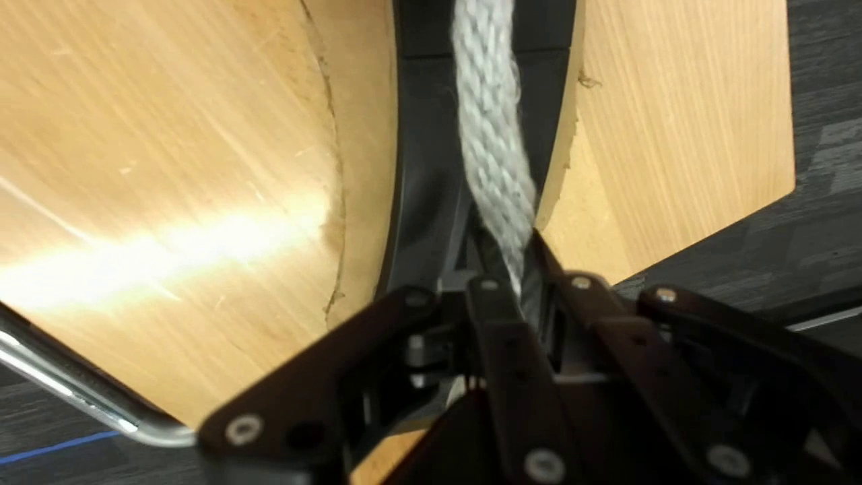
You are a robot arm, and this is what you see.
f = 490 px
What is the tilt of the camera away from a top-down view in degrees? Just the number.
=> 35
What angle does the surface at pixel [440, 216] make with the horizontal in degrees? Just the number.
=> 3
